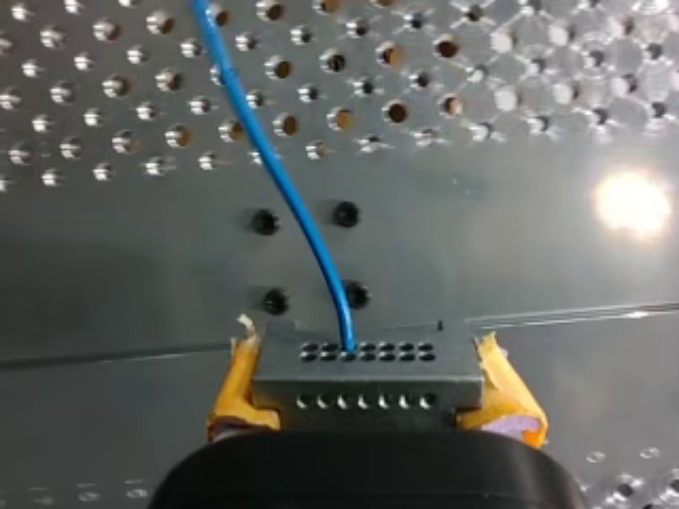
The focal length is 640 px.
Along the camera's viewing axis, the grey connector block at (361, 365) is 12.5 cm out.
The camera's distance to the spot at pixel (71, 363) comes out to 25.1 cm.
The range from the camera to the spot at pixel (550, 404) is 23.6 cm.
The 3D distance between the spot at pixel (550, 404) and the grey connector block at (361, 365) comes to 13.9 cm.
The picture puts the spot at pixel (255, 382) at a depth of 12.3 cm.
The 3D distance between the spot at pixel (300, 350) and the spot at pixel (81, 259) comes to 14.6 cm.
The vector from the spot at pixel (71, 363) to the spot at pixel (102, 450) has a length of 3.7 cm.
